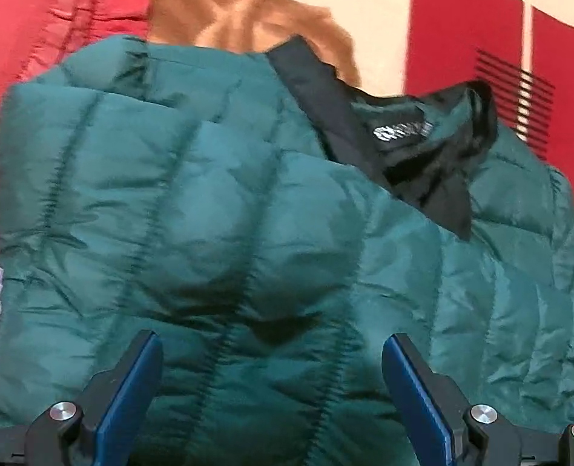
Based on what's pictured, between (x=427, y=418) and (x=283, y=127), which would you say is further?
(x=283, y=127)

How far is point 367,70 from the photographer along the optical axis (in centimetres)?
26.7

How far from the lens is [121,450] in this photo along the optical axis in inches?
2.77

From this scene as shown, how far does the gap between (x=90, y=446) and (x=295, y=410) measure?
9.6 cm

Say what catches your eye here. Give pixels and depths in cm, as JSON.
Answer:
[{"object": "dark green quilted puffer jacket", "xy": [252, 239], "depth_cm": 16.2}]

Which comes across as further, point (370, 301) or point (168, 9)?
point (168, 9)

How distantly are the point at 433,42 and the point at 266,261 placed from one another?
0.243 m

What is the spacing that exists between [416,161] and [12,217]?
23.2 cm

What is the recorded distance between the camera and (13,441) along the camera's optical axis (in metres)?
0.058

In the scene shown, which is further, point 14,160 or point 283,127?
point 283,127

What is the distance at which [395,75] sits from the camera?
0.270 meters

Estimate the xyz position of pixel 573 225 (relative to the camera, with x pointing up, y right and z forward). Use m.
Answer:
(0.011, 0.268, 0.273)

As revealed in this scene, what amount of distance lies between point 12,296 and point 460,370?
225mm

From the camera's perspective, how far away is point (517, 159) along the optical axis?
10.30 inches

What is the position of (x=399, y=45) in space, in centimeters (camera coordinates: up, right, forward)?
(15.2, 9.2, 26.5)

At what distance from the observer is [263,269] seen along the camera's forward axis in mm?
159

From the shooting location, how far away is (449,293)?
0.184 m

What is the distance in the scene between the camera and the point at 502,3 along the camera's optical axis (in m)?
0.263
